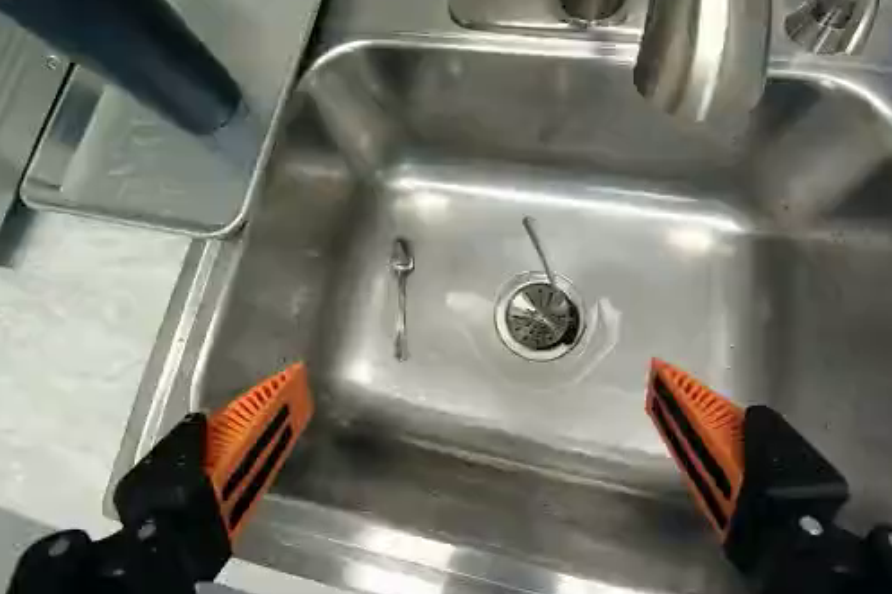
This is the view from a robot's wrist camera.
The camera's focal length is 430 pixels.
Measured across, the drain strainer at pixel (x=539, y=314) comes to 104 mm.
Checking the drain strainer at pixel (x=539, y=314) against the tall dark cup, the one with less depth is the tall dark cup.
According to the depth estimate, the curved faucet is 161 mm from the camera.
